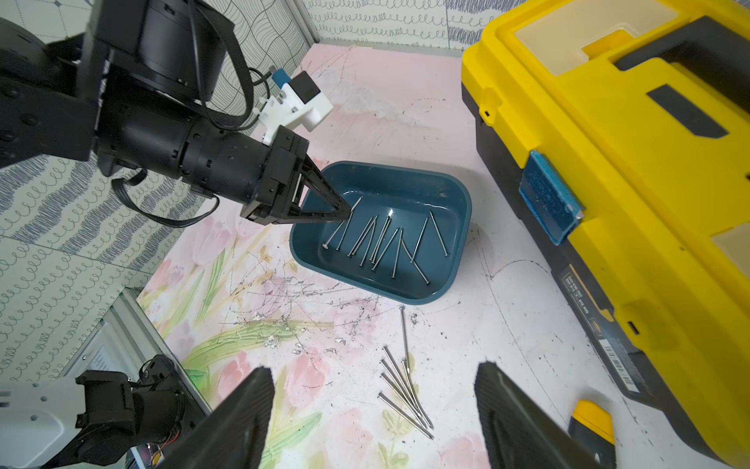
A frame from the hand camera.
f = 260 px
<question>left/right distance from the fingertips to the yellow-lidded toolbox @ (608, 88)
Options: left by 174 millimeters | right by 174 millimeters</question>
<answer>right by 174 millimeters</answer>
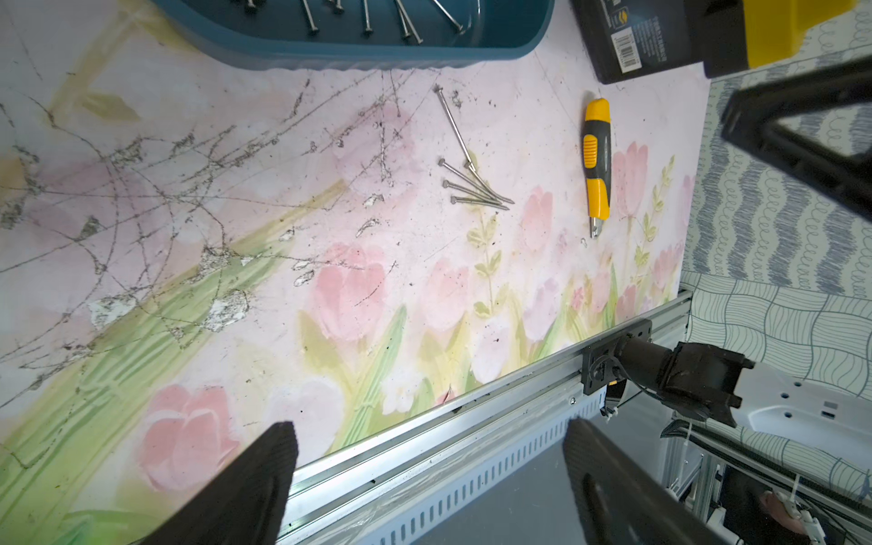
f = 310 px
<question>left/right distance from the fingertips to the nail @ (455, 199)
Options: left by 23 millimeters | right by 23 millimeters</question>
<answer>right by 23 millimeters</answer>
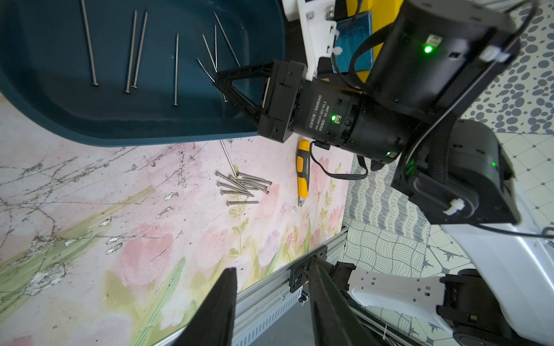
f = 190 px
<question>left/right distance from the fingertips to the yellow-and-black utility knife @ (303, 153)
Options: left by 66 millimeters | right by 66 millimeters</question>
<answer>right by 66 millimeters</answer>
